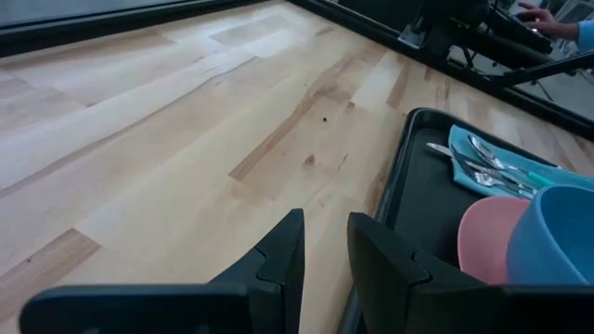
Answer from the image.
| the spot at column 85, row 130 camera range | 21.9 centimeters |
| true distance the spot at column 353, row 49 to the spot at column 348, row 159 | 25.4 centimeters |
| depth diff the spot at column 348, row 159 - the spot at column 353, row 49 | -18.1 centimeters |
